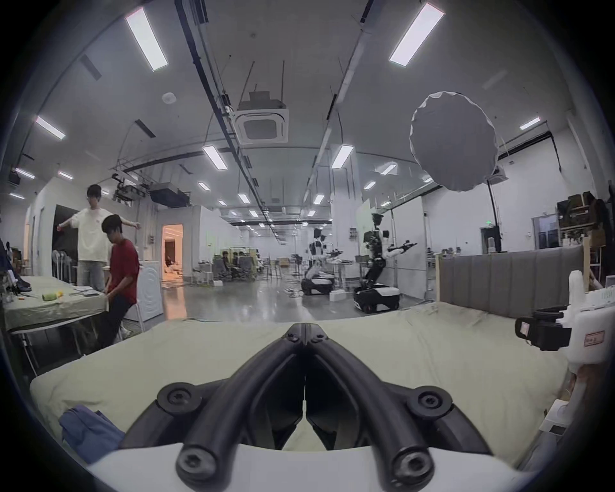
What depth does the camera see point (351, 175) at? Round it. Answer: ~662 centimetres
Tell me the distance between point (387, 140) and point (238, 307). Round it. Answer: ~724 centimetres
Less than 100 centimetres between the lens and point (434, 352)? Answer: yes
How far is point (381, 295) from where the picture was taken? Round it. Answer: ~248 centimetres
